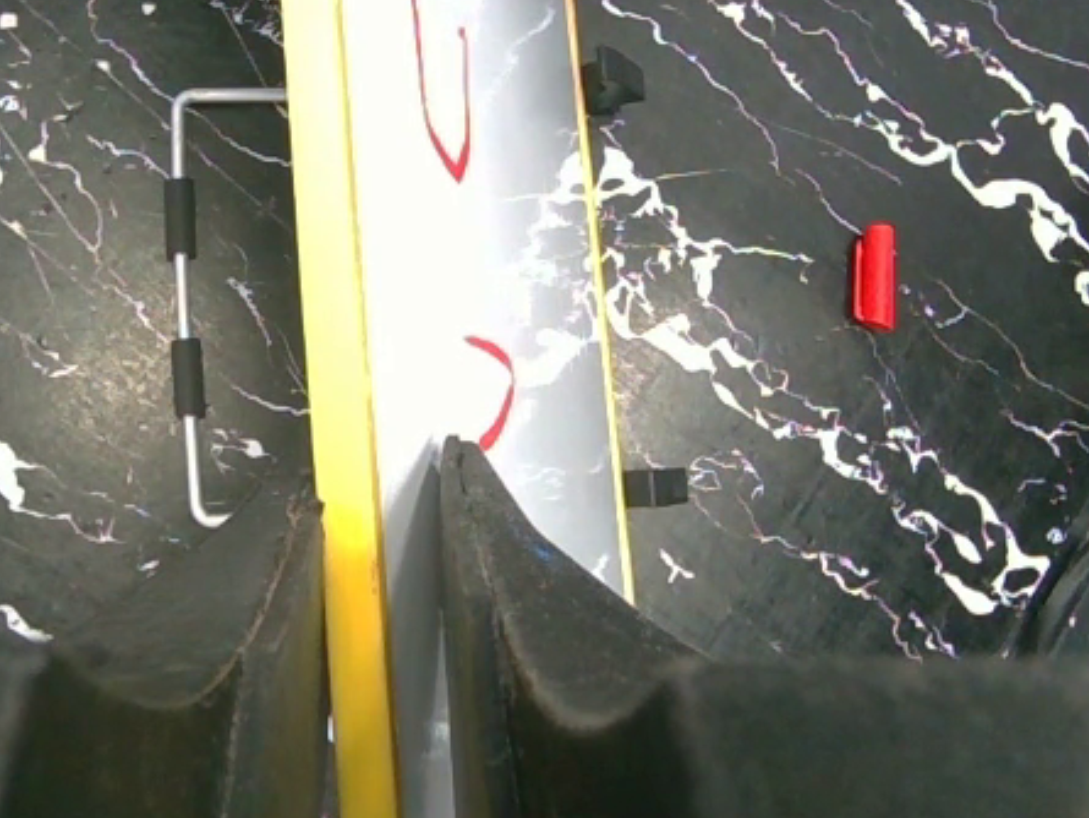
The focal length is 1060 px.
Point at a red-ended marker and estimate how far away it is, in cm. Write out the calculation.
Position in the image: (877, 243)
Edge pixels: (873, 226), (873, 326)
Size in the image = 326 − 226 = 100 px
Actual size ≈ 4.0 cm
Distance = focal length × actual size / size in the image = 1060 × 4.0 / 100 = 42.4 cm
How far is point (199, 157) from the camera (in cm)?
37.7
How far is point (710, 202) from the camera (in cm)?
41.7
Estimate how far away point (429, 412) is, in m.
0.144
